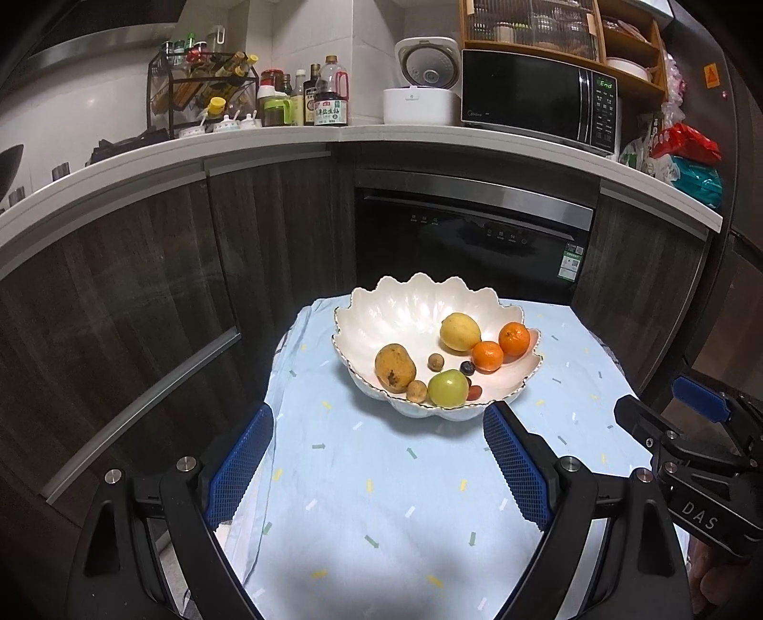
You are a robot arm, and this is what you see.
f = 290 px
- the green apple vs the white scalloped bowl farther: white scalloped bowl
- the rice cooker vs the mango farther: rice cooker
- the yellow lemon vs the light blue cloth farther: yellow lemon
- the cabinet handle vs the microwave farther: microwave
- estimated depth of the built-in dishwasher (centimetres): 63.0
